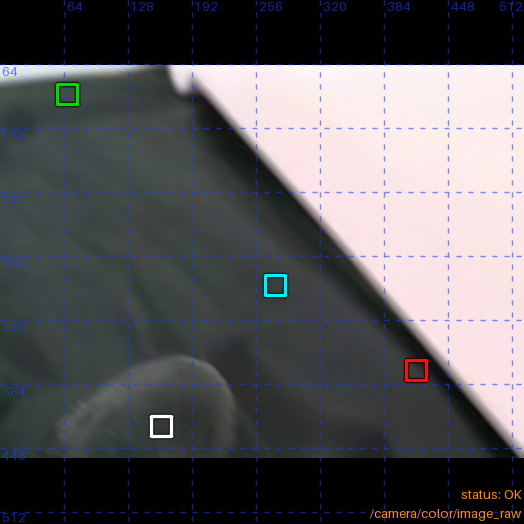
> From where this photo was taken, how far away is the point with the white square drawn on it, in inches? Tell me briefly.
3.1 inches.
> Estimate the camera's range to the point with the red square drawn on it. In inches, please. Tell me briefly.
Around 10.9 inches.
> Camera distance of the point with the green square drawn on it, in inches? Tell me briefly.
I'd estimate 19.6 inches.
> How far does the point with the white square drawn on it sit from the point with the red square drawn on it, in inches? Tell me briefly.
My estimate is 8.3 inches.
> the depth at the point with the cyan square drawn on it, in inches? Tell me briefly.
Approximately 12.7 inches.
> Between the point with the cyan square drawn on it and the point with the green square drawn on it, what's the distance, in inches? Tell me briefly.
I'd say 9.6 inches.
